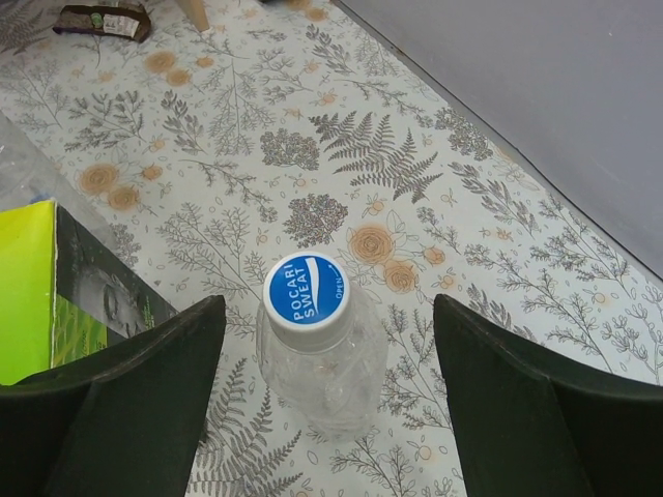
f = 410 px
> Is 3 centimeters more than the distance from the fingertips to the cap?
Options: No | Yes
Yes
